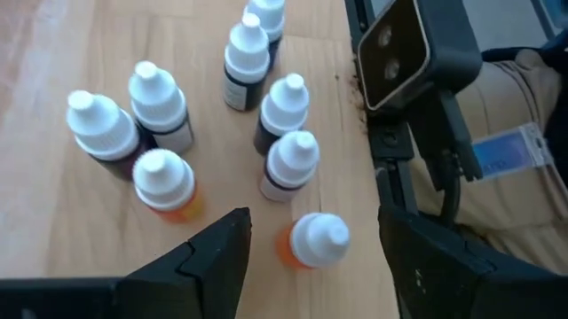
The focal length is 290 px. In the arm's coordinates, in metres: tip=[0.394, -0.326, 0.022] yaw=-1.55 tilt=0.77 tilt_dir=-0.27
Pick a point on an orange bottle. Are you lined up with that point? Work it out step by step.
Orange bottle: at (312, 242)
Where the gripper would land if lowered vertically: (297, 222)
Offset right in the image ~ -0.007 m (measured parallel to the ground, though from here the point appears right of the landing spot)
Offset up in the image ~ -0.014 m
Image right, in the arm's axes = (cos(yaw), sin(yaw)) = (cos(-1.55), sin(-1.55)) = (0.021, -1.000)
Image up, in the arm's axes = (-sin(yaw), cos(yaw)) = (1.000, 0.021)
Move = offset right * image right + offset up * image up = -0.007 * (0.021, -1.000) + (-0.014) * (1.000, 0.021) = (-0.014, 0.007) m
New position = tip + move = (0.394, -0.326) + (-0.014, 0.007) = (0.380, -0.319) m
Distance to move = sqrt((-0.014)**2 + 0.007**2) = 0.016 m
Lined up (within 0.02 m)? 0.016 < 0.02, so yes
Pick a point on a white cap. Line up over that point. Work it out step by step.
White cap: at (101, 124)
Where the gripper would land if lowered vertically: (297, 222)
Offset right in the image ~ -0.071 m
Offset up in the image ~ 0.018 m
Image right, in the arm's axes = (cos(yaw), sin(yaw)) = (cos(-1.55), sin(-1.55)) = (0.021, -1.000)
Image up, in the arm's axes = (-sin(yaw), cos(yaw)) = (1.000, 0.021)
Move = offset right * image right + offset up * image up = -0.071 * (0.021, -1.000) + 0.018 * (1.000, 0.021) = (0.017, 0.071) m
New position = tip + move = (0.394, -0.326) + (0.017, 0.071) = (0.411, -0.255) m
Distance to move = sqrt(0.017**2 + 0.071**2) = 0.073 m
Already lined up (within 0.02 m)? 0.073 >= 0.02, so no
